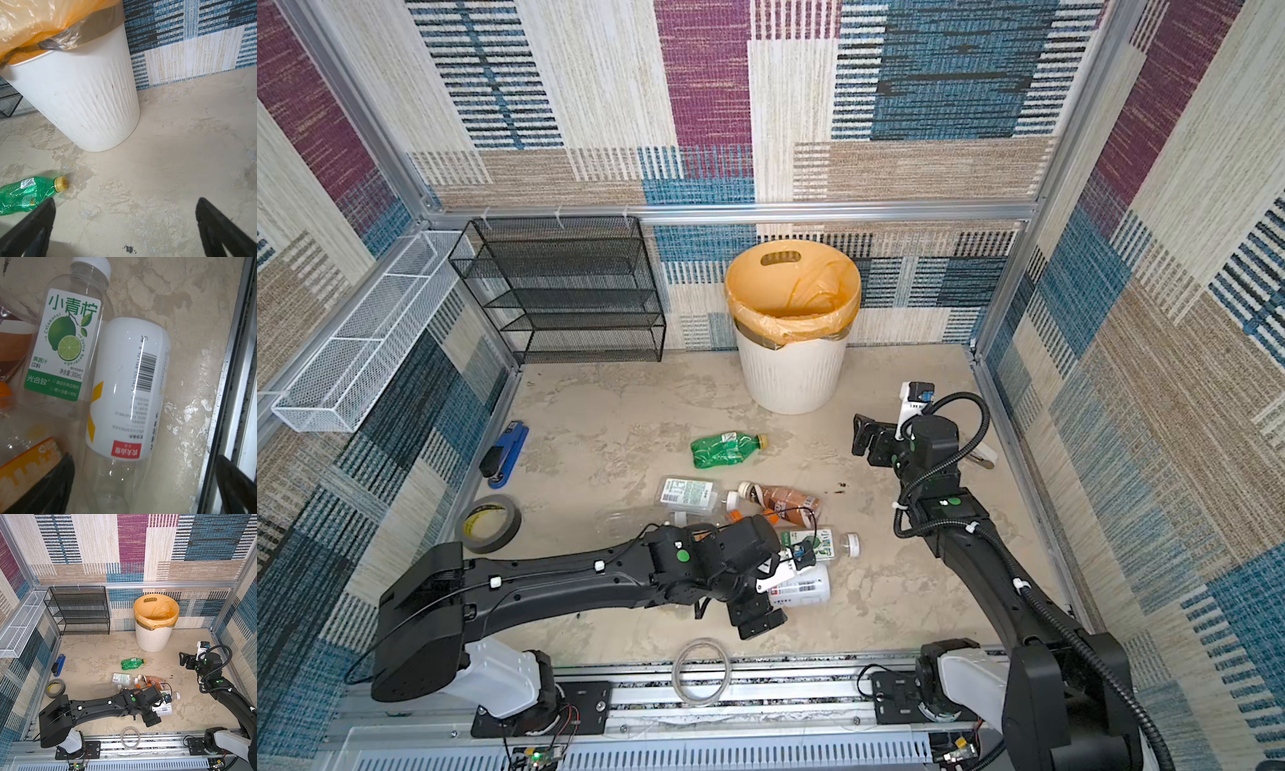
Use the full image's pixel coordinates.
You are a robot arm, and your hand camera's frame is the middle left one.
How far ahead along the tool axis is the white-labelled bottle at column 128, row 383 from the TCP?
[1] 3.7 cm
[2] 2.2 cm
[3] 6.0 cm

[1] 3.7 cm

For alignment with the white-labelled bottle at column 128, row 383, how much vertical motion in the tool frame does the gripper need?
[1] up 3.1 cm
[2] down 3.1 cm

[1] up 3.1 cm

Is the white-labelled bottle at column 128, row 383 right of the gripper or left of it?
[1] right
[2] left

[2] left

